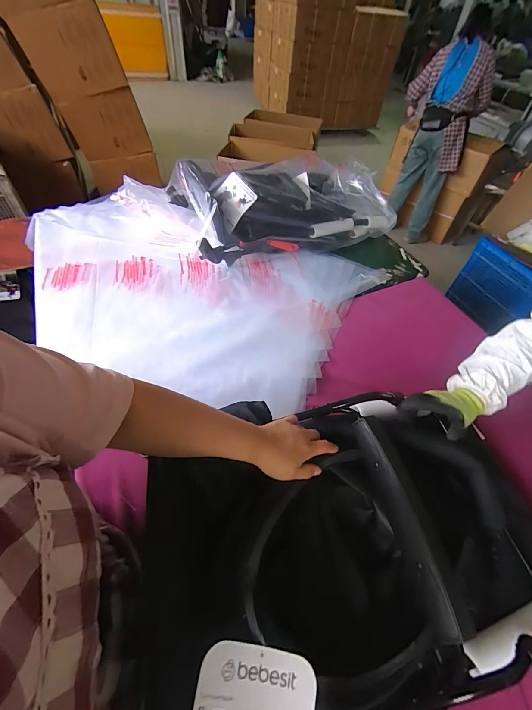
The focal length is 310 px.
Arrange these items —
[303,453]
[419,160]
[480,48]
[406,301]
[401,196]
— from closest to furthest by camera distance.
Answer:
[303,453], [406,301], [480,48], [419,160], [401,196]

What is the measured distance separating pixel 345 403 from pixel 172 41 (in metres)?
1.606

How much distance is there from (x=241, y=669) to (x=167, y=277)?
0.862m

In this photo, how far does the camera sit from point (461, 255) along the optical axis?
226.6 centimetres

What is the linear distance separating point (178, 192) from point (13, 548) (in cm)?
103.4

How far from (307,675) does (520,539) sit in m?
0.451

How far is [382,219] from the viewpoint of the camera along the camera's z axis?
42.89 inches

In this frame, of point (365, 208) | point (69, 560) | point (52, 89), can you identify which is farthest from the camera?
point (52, 89)

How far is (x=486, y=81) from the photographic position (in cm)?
142.5

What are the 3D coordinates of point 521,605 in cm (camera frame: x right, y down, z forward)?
(41.3, 40.0, 50.9)

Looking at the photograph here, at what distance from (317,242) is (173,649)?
1049 mm

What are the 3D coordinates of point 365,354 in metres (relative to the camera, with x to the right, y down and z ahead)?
(0.282, -0.004, 0.862)

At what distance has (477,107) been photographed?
1.485m

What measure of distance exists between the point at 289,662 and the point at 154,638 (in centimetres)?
16.1

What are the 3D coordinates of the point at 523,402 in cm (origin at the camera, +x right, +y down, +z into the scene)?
(65.4, 11.8, 76.9)

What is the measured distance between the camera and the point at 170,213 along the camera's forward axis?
3.288 ft

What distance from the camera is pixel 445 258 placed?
2.311 meters

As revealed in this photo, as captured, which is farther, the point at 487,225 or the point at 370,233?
the point at 487,225

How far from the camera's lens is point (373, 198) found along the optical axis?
1039mm

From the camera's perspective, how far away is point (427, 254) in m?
2.364

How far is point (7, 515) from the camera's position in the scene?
0.674ft

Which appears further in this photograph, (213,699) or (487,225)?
(487,225)
